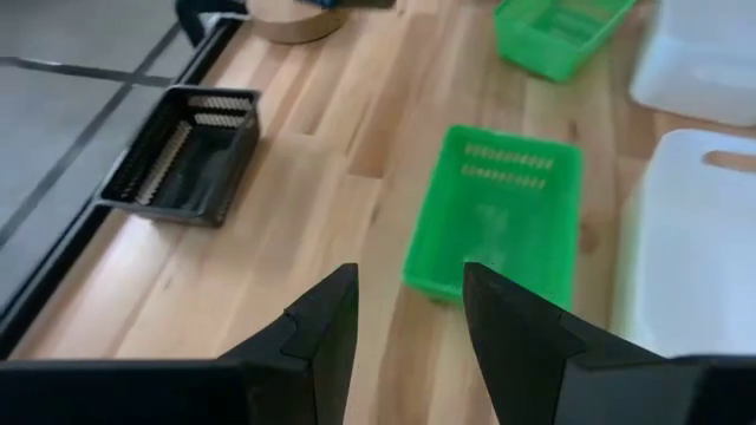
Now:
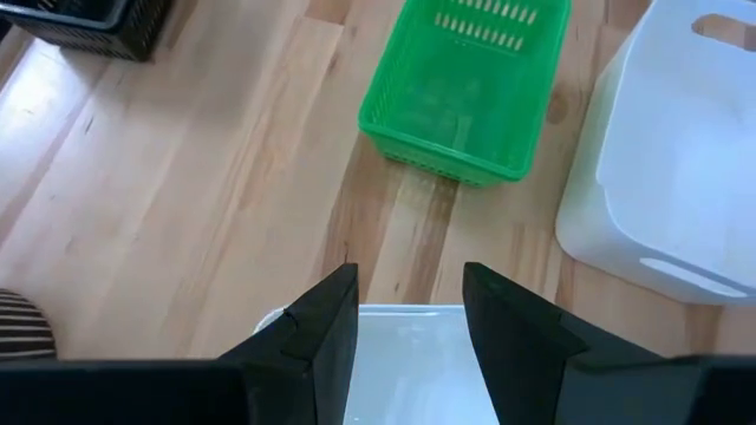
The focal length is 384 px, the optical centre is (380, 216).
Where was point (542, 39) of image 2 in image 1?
[562, 181]
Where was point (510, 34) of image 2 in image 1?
[533, 177]
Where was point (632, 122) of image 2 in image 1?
[667, 246]
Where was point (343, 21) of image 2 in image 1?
[381, 175]
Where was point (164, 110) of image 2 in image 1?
[230, 266]
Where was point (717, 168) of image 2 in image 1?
out of view
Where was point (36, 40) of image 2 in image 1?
[131, 216]
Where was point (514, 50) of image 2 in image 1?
[538, 189]
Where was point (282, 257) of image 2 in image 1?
hidden
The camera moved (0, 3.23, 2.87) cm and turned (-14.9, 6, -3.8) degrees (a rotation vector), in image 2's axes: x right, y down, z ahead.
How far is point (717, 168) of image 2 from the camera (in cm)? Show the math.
Same point in image 1: out of view, so can't triangulate
Depth: about 30.9 cm
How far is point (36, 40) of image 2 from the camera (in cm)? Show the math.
Same point in image 1: (131, 216)
Lens distortion: small
With the camera's turn undone = (131, 216) rotated by (14.9, -6, 3.8) degrees = (61, 89)
Parallax in y = 89 - 40 = 49 px
Pixels from centre = 89 - 216 = -127 px
Depth = (focal length * move down - pixels from centre * move ahead) / parallax = (384 * 3.23 - (-127) * 2.87) / 49 = (1240.32 - (-364.49)) / 49 = 1604.81 / 49 = 32.8 cm
